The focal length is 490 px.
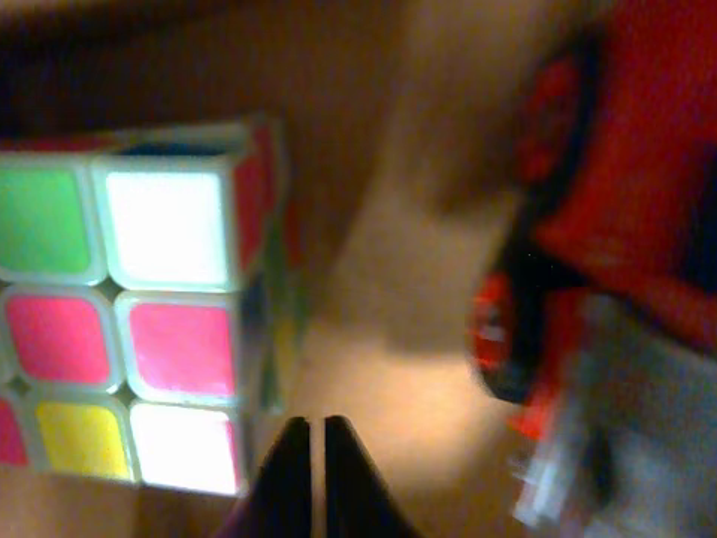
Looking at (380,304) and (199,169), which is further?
(380,304)

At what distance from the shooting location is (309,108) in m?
0.111

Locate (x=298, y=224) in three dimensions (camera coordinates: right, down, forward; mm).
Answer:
(-15, -11, 118)

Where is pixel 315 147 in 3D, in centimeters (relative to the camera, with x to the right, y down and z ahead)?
(-1.0, -2.9, 11.4)

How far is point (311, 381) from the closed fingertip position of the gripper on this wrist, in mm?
44

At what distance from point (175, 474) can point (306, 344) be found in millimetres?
61

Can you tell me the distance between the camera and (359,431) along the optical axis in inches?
5.67

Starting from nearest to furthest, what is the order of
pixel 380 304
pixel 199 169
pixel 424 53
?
pixel 199 169
pixel 424 53
pixel 380 304

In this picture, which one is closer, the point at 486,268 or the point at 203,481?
the point at 203,481

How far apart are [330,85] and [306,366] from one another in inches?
2.95

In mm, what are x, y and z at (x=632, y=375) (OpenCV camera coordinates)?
(36, 14, 66)

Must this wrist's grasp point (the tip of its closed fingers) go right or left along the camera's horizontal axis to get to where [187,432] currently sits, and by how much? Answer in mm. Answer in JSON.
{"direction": "left", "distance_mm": 19}

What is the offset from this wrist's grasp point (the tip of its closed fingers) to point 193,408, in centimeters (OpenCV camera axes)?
(-1.7, -1.2, -2.2)

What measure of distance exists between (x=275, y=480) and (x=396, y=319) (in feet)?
0.229

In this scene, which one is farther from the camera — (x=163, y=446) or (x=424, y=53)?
(x=424, y=53)

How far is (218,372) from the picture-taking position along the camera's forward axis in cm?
7.1

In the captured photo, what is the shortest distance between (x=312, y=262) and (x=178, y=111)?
0.049 metres

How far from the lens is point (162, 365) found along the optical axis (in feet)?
0.234

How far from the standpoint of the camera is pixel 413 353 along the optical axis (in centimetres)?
13.4

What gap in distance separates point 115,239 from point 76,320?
1.6 centimetres

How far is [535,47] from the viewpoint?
10.4 cm

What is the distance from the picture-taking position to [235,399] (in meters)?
0.072

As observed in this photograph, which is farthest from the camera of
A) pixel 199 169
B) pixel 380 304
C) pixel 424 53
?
pixel 380 304

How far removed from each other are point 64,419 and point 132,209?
0.040m

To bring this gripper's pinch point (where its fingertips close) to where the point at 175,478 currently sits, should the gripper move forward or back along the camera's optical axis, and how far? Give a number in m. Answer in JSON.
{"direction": "back", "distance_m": 0.017}

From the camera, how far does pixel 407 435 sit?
0.144m

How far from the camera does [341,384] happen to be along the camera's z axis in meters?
0.139
